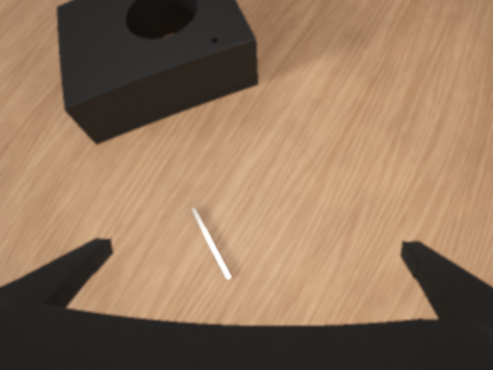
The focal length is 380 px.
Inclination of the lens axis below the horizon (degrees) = 71 deg
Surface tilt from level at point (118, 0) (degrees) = 0 deg
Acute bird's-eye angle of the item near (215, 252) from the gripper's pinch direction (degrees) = 60 deg
